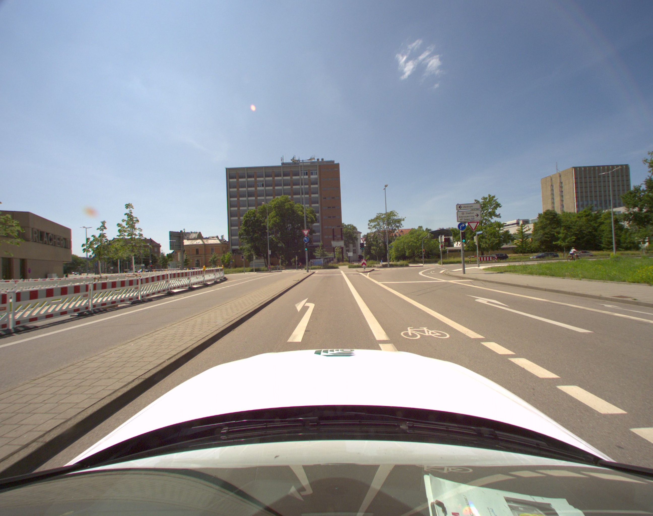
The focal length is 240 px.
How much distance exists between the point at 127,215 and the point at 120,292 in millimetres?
5135

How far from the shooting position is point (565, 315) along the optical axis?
615cm

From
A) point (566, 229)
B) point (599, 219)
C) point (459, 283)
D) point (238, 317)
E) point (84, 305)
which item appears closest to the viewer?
point (238, 317)

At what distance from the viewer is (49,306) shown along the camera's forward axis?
11.2 meters

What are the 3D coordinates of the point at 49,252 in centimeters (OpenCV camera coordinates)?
(-3269, -45, 2840)

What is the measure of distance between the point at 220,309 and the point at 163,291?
7.55 m

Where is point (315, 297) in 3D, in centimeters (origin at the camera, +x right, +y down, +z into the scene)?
(-63, 162, 981)

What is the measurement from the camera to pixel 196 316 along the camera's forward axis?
6.17 metres

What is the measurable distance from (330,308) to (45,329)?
7732 millimetres

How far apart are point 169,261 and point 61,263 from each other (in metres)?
45.9

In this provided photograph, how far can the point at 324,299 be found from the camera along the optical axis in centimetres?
921

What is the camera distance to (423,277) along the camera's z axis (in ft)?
61.8

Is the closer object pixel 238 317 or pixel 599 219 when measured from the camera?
pixel 238 317

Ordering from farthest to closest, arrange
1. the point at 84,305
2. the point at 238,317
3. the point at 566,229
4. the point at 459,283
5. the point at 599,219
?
the point at 599,219, the point at 566,229, the point at 459,283, the point at 84,305, the point at 238,317

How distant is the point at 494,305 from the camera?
7412 millimetres

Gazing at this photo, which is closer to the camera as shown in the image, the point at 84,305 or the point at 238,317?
the point at 238,317

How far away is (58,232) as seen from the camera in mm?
30988

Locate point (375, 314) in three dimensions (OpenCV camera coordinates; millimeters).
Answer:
(1214, 1561, 6625)

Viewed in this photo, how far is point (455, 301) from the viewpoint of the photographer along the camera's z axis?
817cm

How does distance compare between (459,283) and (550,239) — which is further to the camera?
(550,239)

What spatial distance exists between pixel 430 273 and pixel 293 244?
48219 mm

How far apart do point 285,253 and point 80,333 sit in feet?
193

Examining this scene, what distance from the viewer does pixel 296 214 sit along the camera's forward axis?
215ft
